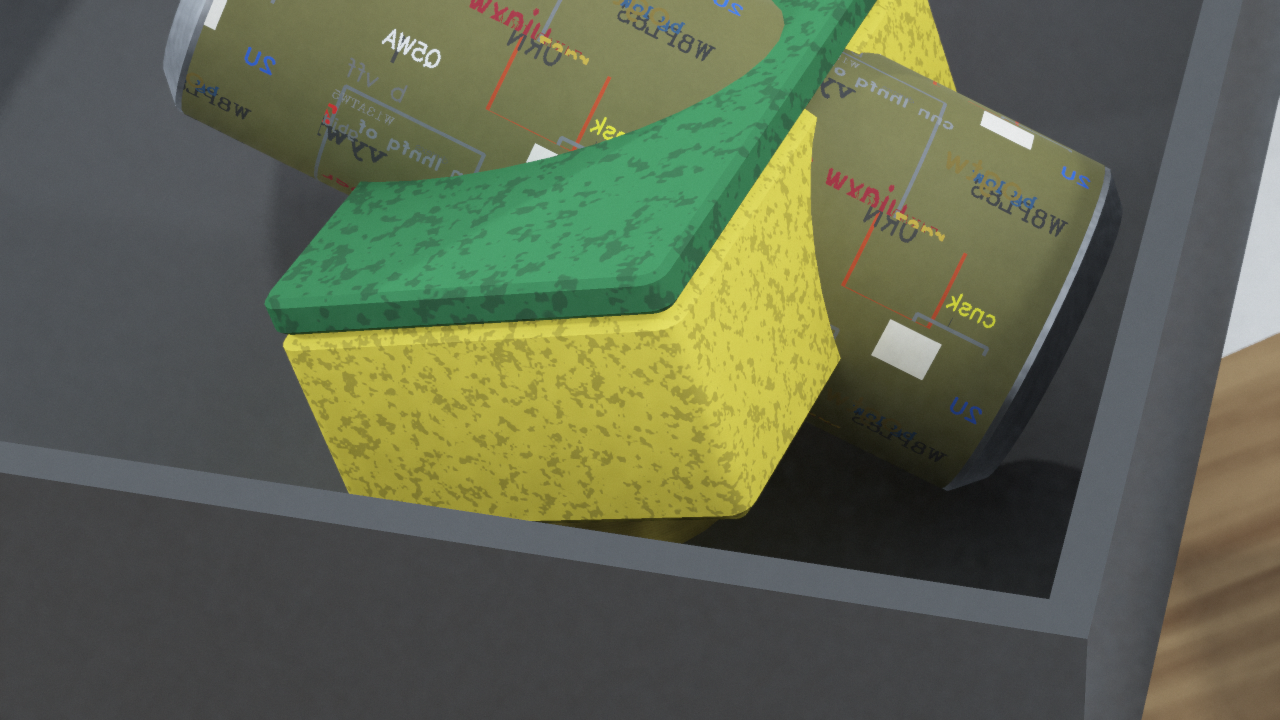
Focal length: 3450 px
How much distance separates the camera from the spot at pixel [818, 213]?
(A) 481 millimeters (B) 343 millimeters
A

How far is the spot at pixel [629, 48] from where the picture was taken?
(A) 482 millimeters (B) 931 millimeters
A

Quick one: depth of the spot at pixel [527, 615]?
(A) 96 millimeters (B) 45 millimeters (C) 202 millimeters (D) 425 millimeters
D

